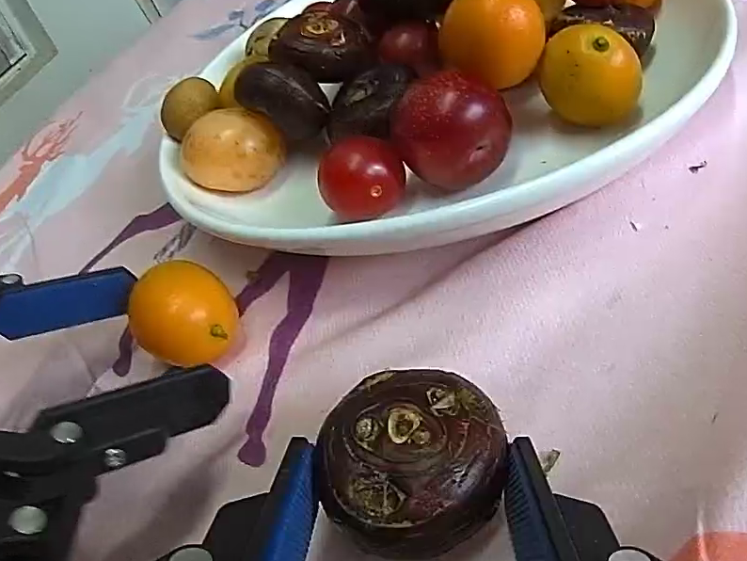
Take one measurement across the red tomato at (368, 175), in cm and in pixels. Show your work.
Actual span ≈ 2.8 cm
Endpoints: (318, 184), (404, 170)
Apparent span = √((404 - 318)² + (184 - 170)²) = 87 px
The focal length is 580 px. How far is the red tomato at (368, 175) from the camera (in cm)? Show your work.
Depth = focal length · actual span / apparent span = 580 · 2.8 / 87 = 18.7 cm
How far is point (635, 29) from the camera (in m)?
0.20
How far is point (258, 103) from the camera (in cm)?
21.2
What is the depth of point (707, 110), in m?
0.19
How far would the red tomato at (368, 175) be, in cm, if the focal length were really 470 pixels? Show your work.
Depth = focal length · actual span / apparent span = 470 · 2.8 / 87 = 15.1 cm
